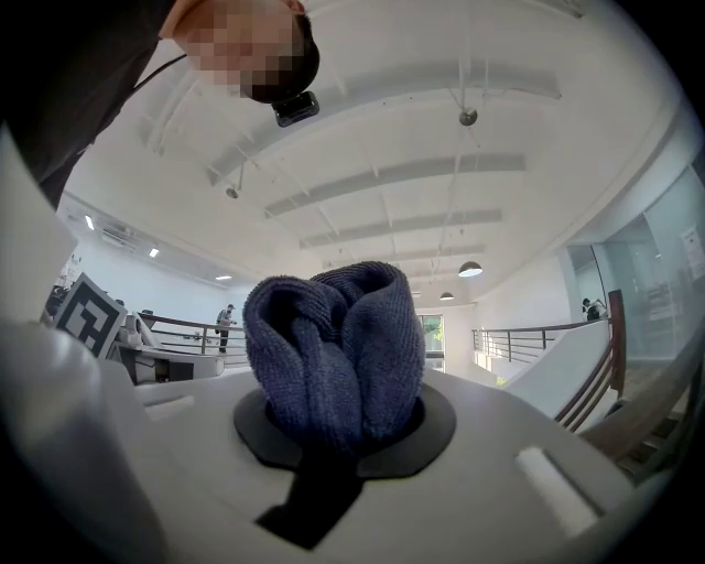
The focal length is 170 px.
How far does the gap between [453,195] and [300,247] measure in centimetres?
334.6

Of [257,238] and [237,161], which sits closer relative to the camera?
[237,161]

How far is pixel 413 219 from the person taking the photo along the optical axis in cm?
295.1

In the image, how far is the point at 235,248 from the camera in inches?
95.52

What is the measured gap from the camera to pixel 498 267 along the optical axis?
9.288 feet

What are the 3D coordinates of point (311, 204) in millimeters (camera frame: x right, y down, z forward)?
(-646, -1188, 2515)

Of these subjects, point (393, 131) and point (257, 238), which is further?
point (257, 238)

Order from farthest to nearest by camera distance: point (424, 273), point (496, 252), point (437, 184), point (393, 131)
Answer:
point (424, 273) > point (496, 252) > point (437, 184) > point (393, 131)

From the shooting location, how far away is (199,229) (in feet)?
6.137

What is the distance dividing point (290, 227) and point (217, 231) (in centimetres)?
147.5

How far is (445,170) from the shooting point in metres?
1.786

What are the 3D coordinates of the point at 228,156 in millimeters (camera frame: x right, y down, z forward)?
(-1619, -1597, 1594)

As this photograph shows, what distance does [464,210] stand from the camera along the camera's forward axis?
2512mm

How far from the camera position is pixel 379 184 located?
210.8 cm

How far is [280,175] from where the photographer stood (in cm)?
210.4

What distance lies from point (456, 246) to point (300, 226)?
354.7 centimetres

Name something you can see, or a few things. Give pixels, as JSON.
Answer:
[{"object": "cloth", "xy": [337, 350]}]

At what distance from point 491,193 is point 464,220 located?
69.5 centimetres
